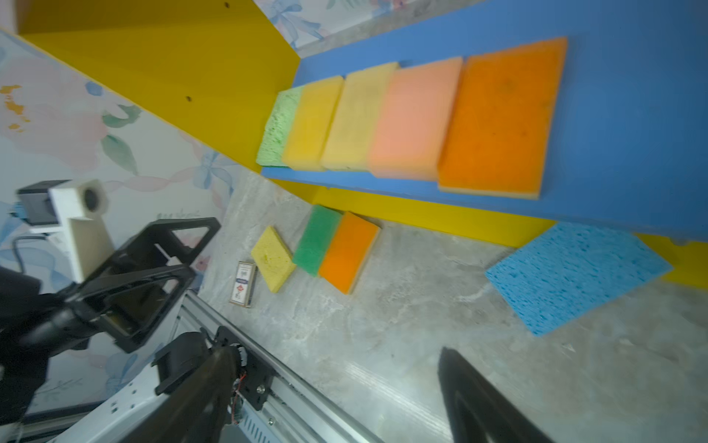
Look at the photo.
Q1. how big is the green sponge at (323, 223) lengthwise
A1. Approx. 114 mm

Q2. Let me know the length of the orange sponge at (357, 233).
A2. Approx. 113 mm

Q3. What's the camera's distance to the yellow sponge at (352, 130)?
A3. Approx. 280 mm

